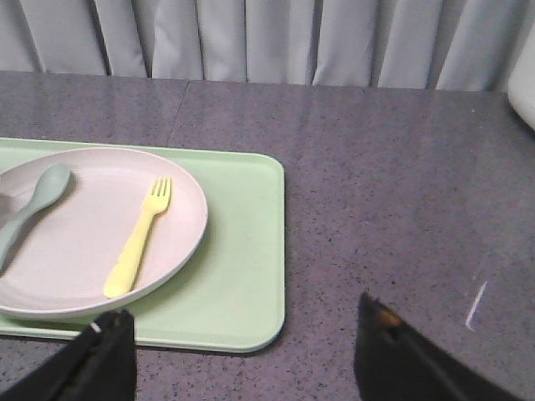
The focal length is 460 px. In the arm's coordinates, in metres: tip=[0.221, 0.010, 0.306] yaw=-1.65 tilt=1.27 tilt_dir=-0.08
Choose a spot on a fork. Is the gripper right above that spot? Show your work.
Fork: pixel (120, 279)
Going straight down, the gripper lands: below the image
Error right in the image: about -0.099 m
Error up in the image: about 0.197 m
Image right, in the arm's axes = (cos(yaw), sin(yaw)) = (cos(-1.65), sin(-1.65)) = (-0.079, -0.997)
Image up, in the arm's axes = (-sin(yaw), cos(yaw)) = (0.997, -0.079)
Move = error right * image right + error up * image up = -0.099 * (-0.079, -0.997) + 0.197 * (0.997, -0.079) = (0.204, 0.083) m
Goal = tip + move = (0.221, 0.010) + (0.204, 0.083) = (0.425, 0.093) m
Distance to move = sqrt(0.204^2 + 0.083^2) = 0.220 m
Lined up (within 0.02 m)? 0.220 >= 0.02, so no
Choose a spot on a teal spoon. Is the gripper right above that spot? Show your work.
Teal spoon: pixel (53, 180)
Going straight down, the gripper lands: below the image
Error right in the image: about -0.188 m
Error up in the image: about 0.323 m
Image right, in the arm's axes = (cos(yaw), sin(yaw)) = (cos(-1.65), sin(-1.65)) = (-0.079, -0.997)
Image up, in the arm's axes = (-sin(yaw), cos(yaw)) = (0.997, -0.079)
Move = error right * image right + error up * image up = -0.188 * (-0.079, -0.997) + 0.323 * (0.997, -0.079) = (0.337, 0.162) m
Goal = tip + move = (0.221, 0.010) + (0.337, 0.162) = (0.558, 0.172) m
Distance to move = sqrt(0.337^2 + 0.162^2) = 0.374 m
Lined up (within 0.02 m)? 0.374 >= 0.02, so no
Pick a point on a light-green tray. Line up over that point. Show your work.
Light-green tray: pixel (222, 302)
Going straight down, the gripper lands: below the image
Error right in the image: about -0.015 m
Error up in the image: about 0.181 m
Image right, in the arm's axes = (cos(yaw), sin(yaw)) = (cos(-1.65), sin(-1.65)) = (-0.079, -0.997)
Image up, in the arm's axes = (-sin(yaw), cos(yaw)) = (0.997, -0.079)
Move = error right * image right + error up * image up = -0.015 * (-0.079, -0.997) + 0.181 * (0.997, -0.079) = (0.182, 0.001) m
Goal = tip + move = (0.221, 0.010) + (0.182, 0.001) = (0.403, 0.011) m
Distance to move = sqrt(0.182^2 + 0.001^2) = 0.182 m
Lined up to begin with (within 0.02 m)? 0.182 >= 0.02, so no
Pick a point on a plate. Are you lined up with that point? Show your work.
Plate: pixel (55, 272)
Going straight down, the gripper lands: below the image
Error right in the image: about -0.158 m
Error up in the image: about 0.211 m
Image right, in the arm's axes = (cos(yaw), sin(yaw)) = (cos(-1.65), sin(-1.65)) = (-0.079, -0.997)
Image up, in the arm's axes = (-sin(yaw), cos(yaw)) = (0.997, -0.079)
Move = error right * image right + error up * image up = -0.158 * (-0.079, -0.997) + 0.211 * (0.997, -0.079) = (0.223, 0.141) m
Goal = tip + move = (0.221, 0.010) + (0.223, 0.141) = (0.444, 0.151) m
Distance to move = sqrt(0.223^2 + 0.141^2) = 0.264 m
Lined up (within 0.02 m)? 0.264 >= 0.02, so no
